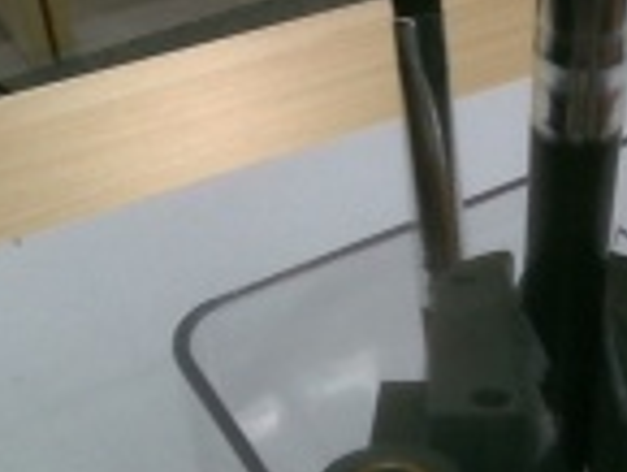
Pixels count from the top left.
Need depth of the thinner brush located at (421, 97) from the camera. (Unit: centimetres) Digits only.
10.7

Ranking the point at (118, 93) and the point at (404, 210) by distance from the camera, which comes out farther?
point at (118, 93)

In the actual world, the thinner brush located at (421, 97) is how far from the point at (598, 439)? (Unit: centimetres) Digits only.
4.4

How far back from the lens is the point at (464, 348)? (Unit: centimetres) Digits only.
8.2

